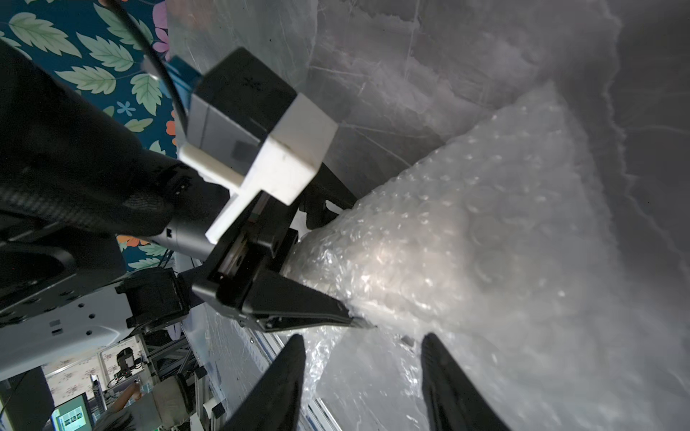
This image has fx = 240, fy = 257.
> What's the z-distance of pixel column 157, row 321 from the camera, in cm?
about 37.9 cm
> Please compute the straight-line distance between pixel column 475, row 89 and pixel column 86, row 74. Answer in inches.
about 26.0 in
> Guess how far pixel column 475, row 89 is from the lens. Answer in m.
about 0.138 m
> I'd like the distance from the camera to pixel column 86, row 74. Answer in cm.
about 44.1 cm
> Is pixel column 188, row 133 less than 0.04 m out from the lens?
no
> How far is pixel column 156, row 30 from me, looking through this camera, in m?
about 0.475 m
